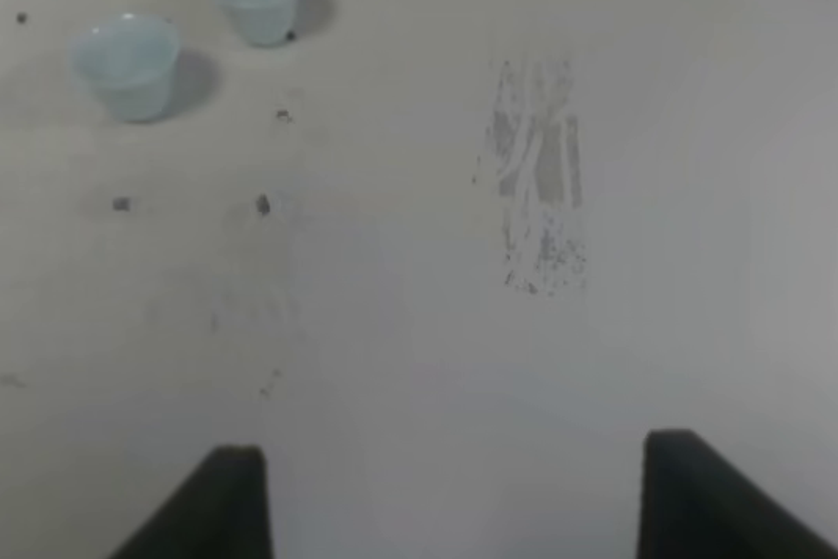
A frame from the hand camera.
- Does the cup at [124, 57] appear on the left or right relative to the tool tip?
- Left.
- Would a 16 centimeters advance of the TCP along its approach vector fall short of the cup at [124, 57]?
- Yes.
